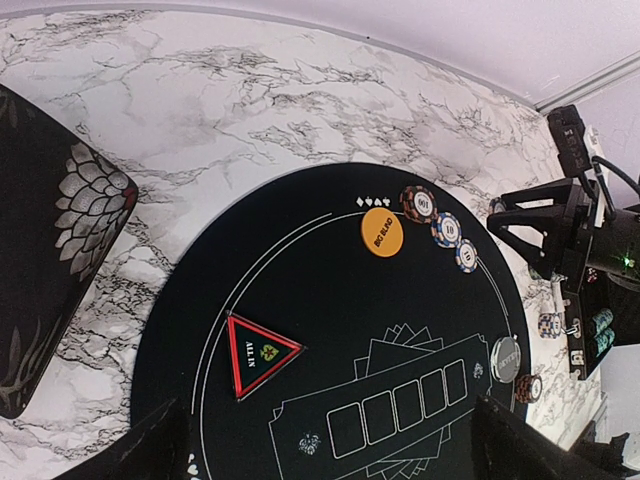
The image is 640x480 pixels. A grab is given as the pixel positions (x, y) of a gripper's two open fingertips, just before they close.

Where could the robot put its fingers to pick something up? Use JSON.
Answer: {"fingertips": [[401, 178], [427, 232]]}

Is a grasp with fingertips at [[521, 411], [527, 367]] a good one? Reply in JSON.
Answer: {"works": true}

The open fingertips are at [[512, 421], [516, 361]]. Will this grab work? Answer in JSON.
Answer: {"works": false, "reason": "slips"}

